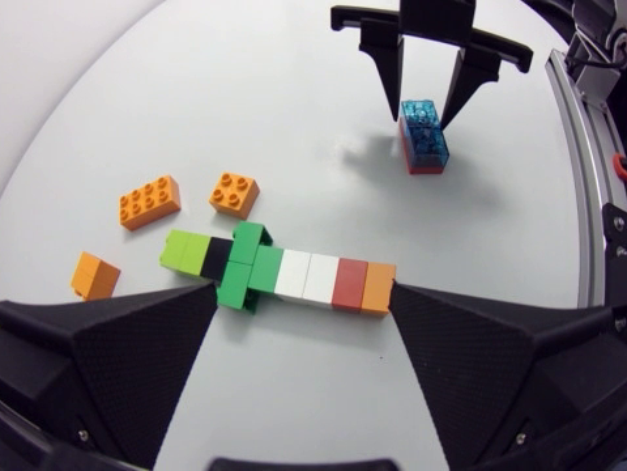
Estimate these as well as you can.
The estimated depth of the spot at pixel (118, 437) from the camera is five centimetres.
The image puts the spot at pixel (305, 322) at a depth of twenty-one centimetres.
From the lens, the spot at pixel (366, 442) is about seventeen centimetres away.
